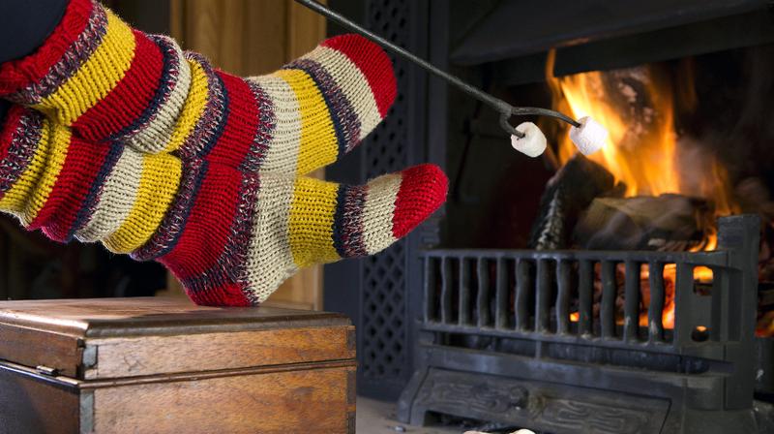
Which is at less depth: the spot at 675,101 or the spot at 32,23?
spot at 32,23
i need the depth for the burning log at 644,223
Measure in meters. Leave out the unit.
1.82
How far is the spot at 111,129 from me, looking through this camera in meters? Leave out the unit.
1.15
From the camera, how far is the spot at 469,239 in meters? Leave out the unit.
2.07
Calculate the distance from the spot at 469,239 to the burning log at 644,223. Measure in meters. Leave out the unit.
0.33
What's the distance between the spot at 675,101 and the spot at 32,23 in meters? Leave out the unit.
1.11
